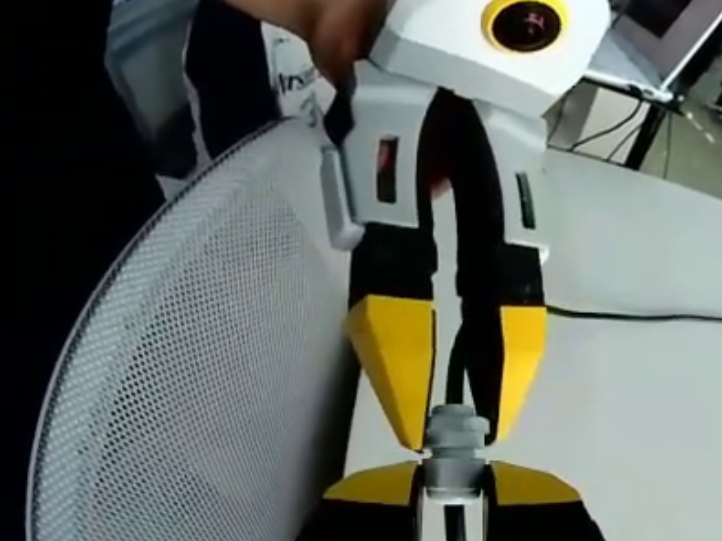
Estimate how far from the lens pixel <307, 379> is. -> 29.2 cm
is pixel <297, 211> closer than 50 cm to the camera -> yes
Give me the range from the camera to pixel <472, 510>. -> 22.9 cm
Does pixel <225, 212> appear closer to the camera than pixel <481, 487> in this picture? -> no
Which one is more in the foreground, pixel <388, 231> or pixel <596, 353>? -> pixel <388, 231>
How far is it from pixel <388, 231> over to pixel <225, 212>? -> 15.7 cm
